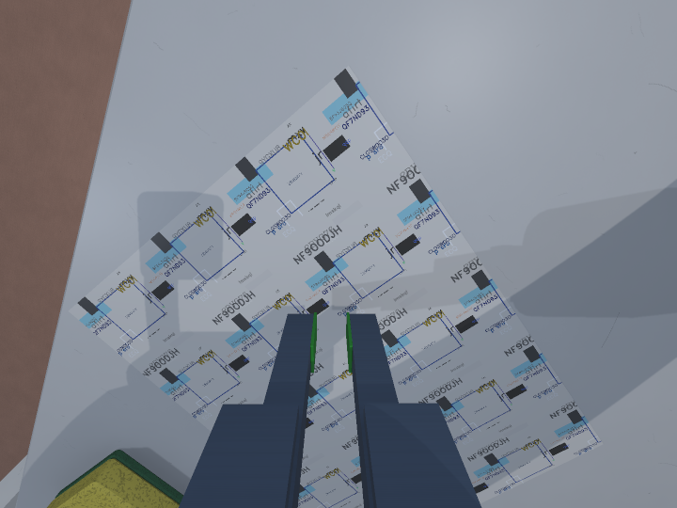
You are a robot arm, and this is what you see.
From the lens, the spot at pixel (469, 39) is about 0.15m away.
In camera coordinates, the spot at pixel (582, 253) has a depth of 0.18m.
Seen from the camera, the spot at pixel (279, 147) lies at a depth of 0.16m.
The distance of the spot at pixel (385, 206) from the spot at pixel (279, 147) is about 0.06m.
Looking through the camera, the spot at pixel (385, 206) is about 0.17m away.
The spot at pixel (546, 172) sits 0.17m from the camera.
